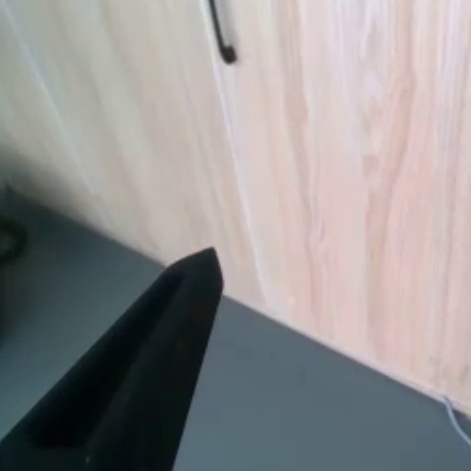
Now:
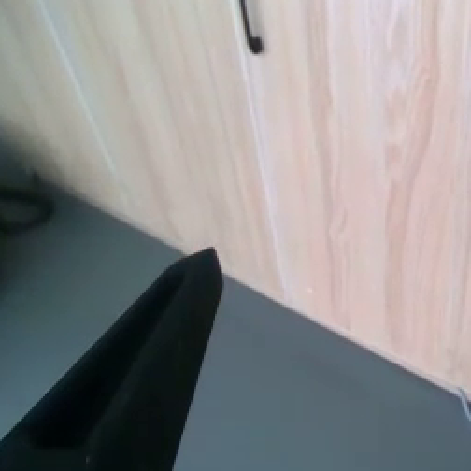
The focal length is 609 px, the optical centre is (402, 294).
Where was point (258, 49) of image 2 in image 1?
[231, 58]
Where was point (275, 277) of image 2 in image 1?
[256, 288]
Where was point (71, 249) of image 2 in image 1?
[48, 263]
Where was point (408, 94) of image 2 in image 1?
[384, 103]
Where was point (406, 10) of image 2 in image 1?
[380, 18]
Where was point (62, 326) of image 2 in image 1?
[39, 341]
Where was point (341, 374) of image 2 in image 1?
[324, 384]
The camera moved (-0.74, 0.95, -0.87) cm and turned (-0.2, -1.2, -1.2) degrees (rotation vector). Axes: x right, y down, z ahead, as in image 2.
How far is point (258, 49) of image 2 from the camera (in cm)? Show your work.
Same point in image 1: (231, 58)
Lens distortion: small
Corrected for the turn = (231, 58) rotated by (0.2, 1.2, 1.2) degrees = (249, 53)
Disparity in x = 249 - 258 = -9 px, too small to triangulate
Depth: about 70.3 cm
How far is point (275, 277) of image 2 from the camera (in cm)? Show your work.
Same point in image 1: (256, 288)
Lens distortion: small
Corrected for the turn = (256, 288) rotated by (0.2, 1.2, 1.2) degrees = (270, 283)
Disparity in y = 283 - 277 = 6 px, too small to triangulate
Depth: about 104.4 cm
